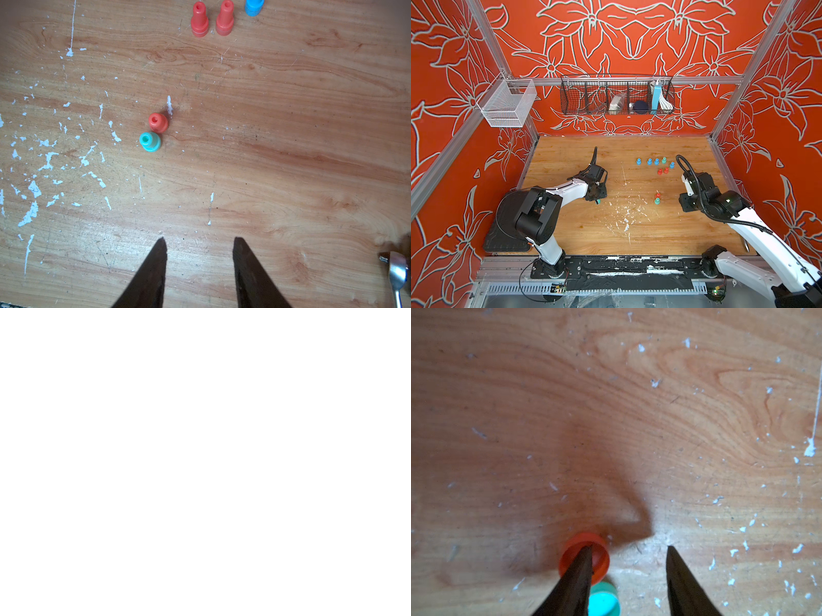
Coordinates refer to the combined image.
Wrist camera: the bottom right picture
Q1. From the wrist cam's point of view, where is the teal cap @ [604, 600] relative to the gripper's aim, horizontally and vertically?
A1. 1.3 centimeters to the left and 2.5 centimeters down to line up with the teal cap @ [604, 600].

Q2. Please estimate the fingertips' distance from the red cap @ [599, 558].
A2. Estimated at 1.5 centimeters.

Q3. What's the range from the camera to the teal cap @ [604, 600]?
A3. Looks like 9.8 centimeters.

